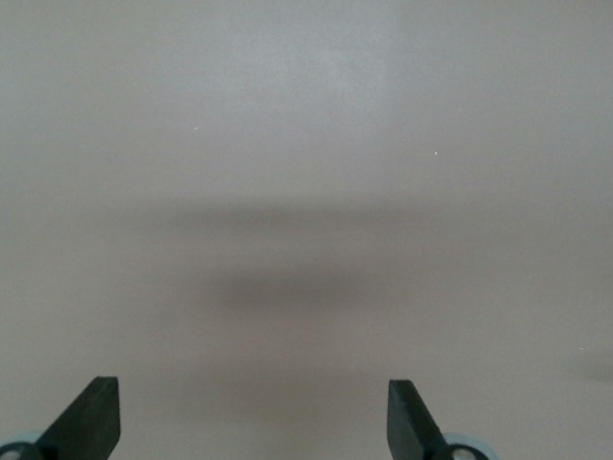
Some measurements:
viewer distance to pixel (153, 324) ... 57.0 centimeters
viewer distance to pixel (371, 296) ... 56.6 centimeters
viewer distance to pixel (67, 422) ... 11.8 centimeters
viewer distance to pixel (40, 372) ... 58.2 centimeters
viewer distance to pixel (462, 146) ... 52.5 centimeters
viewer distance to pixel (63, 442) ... 11.4 centimeters
